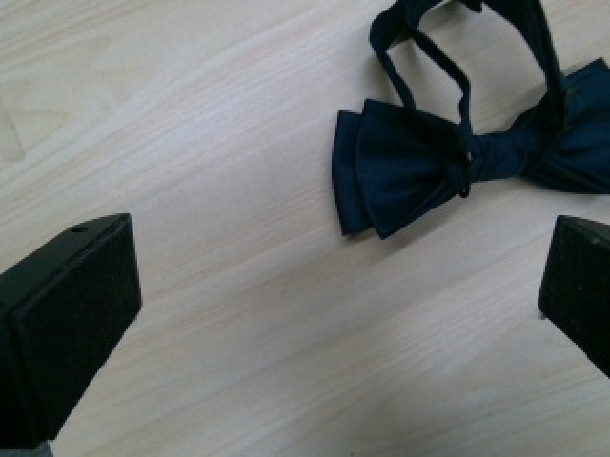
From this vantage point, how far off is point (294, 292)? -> Maybe 6 in.
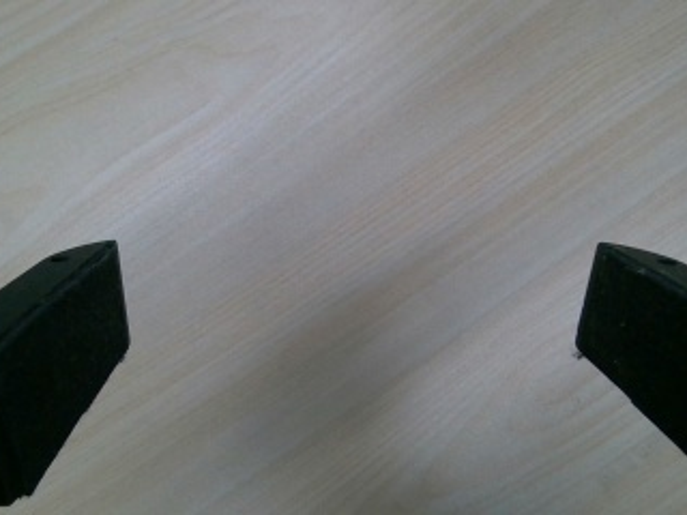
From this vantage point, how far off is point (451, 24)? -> Maybe 7 in.
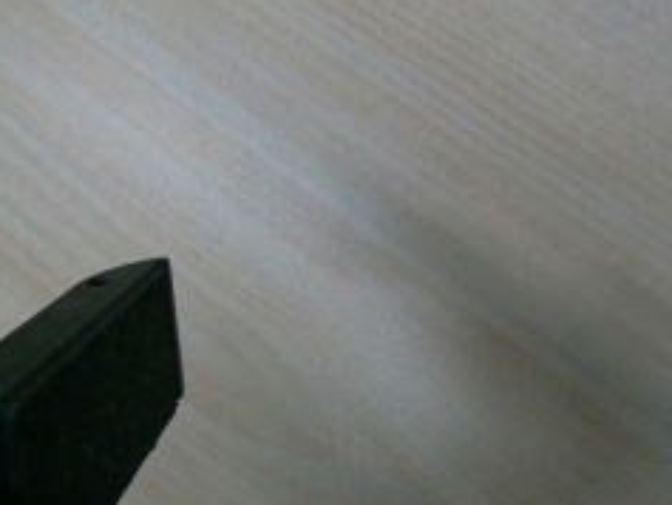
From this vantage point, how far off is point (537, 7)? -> Maybe 5 in.
